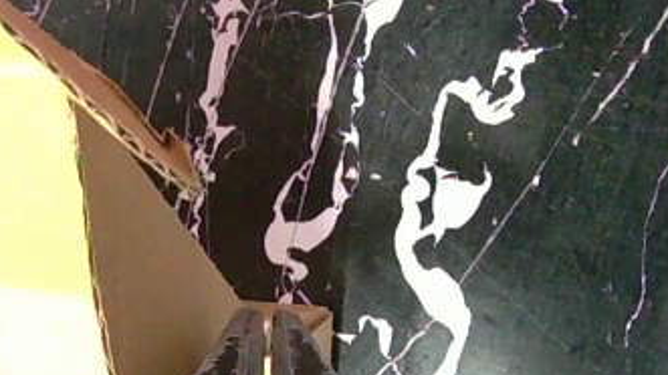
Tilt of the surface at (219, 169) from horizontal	0°
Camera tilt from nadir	18°
